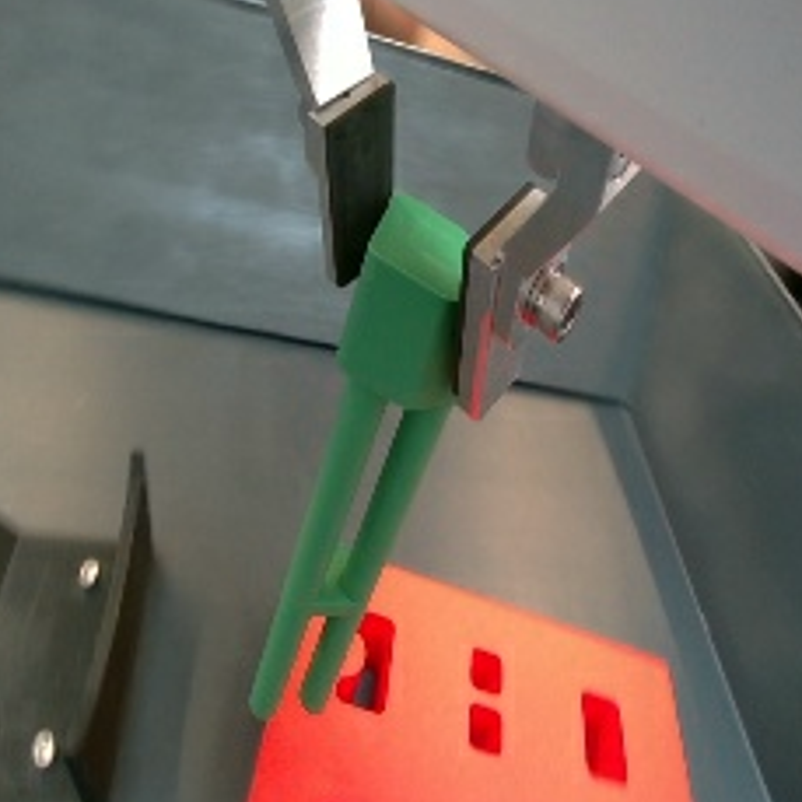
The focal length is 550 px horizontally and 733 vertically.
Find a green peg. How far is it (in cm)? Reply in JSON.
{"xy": [397, 348], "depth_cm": 13.1}
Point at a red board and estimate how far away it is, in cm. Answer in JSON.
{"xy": [467, 733], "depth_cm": 28.5}
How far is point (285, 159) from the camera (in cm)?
46.8
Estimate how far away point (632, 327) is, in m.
0.541
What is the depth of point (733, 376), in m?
0.450
